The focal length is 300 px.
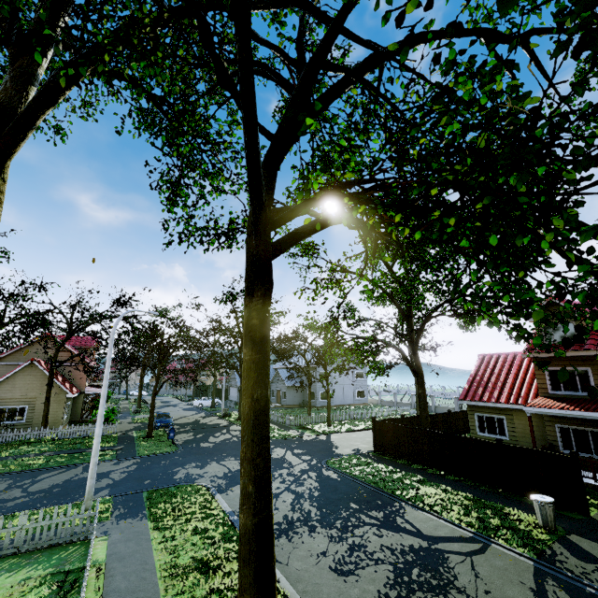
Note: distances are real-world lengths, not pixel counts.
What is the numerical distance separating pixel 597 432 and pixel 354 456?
41.9ft

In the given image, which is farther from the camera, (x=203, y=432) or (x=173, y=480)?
(x=203, y=432)

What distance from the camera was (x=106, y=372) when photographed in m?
13.4

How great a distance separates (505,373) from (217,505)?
1992 centimetres

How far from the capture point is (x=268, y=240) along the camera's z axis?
6.13 m

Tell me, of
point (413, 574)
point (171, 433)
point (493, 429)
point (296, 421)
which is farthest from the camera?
point (296, 421)

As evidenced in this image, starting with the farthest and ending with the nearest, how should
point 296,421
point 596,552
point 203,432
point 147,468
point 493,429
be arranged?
1. point 296,421
2. point 203,432
3. point 493,429
4. point 147,468
5. point 596,552

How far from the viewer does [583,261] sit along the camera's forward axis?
14.8 feet

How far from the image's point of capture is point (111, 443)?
76.7 feet

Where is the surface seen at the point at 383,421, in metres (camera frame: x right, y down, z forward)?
(5.82, 8.45, 20.56)

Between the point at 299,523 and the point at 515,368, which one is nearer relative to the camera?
the point at 299,523

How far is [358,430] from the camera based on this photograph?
29.4m

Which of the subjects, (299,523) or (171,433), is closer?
(299,523)

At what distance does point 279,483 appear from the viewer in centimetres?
1524

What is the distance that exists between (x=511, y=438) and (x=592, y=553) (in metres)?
10.7

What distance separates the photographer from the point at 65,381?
99.7ft

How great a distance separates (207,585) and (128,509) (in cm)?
655

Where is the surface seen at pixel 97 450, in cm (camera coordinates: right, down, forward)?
(-855, 645, 1270)

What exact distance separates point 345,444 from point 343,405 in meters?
23.7

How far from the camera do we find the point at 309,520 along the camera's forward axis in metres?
11.4

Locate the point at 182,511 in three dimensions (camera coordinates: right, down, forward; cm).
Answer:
(-464, 847, 1191)

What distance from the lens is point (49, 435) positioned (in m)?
24.3

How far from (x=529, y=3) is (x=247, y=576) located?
17.3 meters
